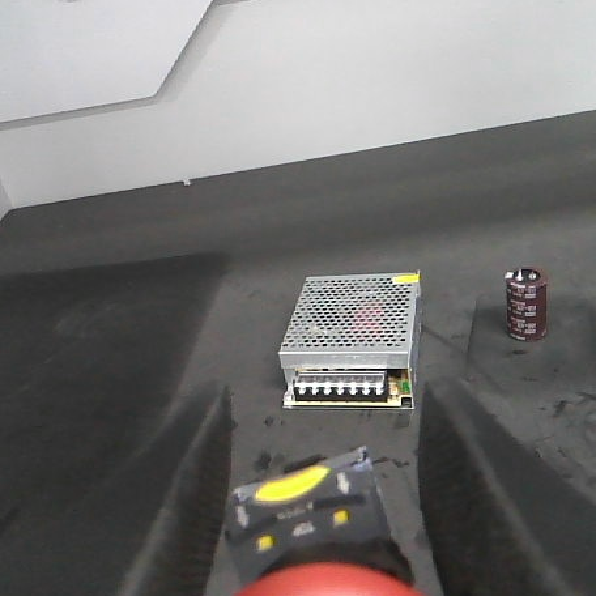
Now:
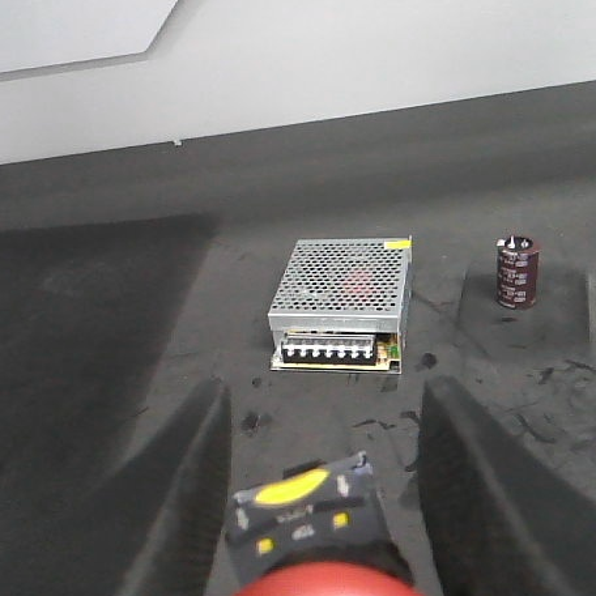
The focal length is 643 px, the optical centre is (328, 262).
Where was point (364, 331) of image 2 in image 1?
[374, 367]
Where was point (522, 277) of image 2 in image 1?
[531, 309]
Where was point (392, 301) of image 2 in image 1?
[402, 336]
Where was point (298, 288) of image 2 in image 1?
[308, 325]
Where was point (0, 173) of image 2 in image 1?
[14, 217]
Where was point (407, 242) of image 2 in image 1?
[415, 276]
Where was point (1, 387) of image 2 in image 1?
[16, 432]
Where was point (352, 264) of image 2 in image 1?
[361, 300]
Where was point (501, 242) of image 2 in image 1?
[509, 274]
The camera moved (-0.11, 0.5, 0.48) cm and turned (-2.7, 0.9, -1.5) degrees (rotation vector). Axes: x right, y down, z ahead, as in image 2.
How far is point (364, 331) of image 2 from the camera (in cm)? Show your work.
Match in image 1: (374, 367)
Lens distortion: small
Corrected for the turn = (374, 367) rotated by (2.7, -0.9, 1.5) degrees = (361, 337)
Shift in y = 337 − 331 = 6 px, too small to triangulate
Estimated depth ≈ 45.6 cm
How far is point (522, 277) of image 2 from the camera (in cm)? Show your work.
Match in image 1: (531, 309)
Lens distortion: small
Corrected for the turn = (531, 309) rotated by (2.7, -0.9, 1.5) degrees = (519, 284)
Shift in y = 284 − 277 = 7 px, too small to triangulate
Estimated depth ≈ 48.5 cm
